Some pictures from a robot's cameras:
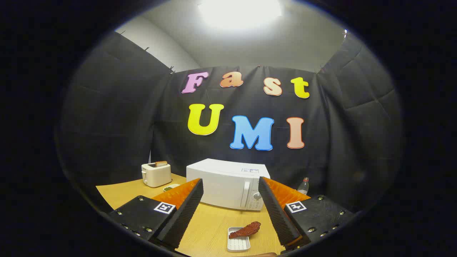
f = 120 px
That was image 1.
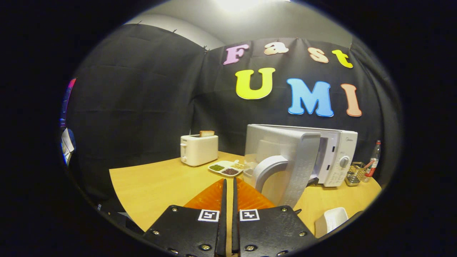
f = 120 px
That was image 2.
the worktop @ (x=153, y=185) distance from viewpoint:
314mm
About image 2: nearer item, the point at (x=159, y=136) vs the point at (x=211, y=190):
the point at (x=211, y=190)
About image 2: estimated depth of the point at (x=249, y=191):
107mm
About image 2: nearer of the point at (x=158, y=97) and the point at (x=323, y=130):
the point at (x=323, y=130)
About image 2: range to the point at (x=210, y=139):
638mm
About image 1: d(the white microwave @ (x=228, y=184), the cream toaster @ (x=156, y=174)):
495mm
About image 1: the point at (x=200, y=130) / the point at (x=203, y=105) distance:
271mm
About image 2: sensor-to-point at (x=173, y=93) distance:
856mm
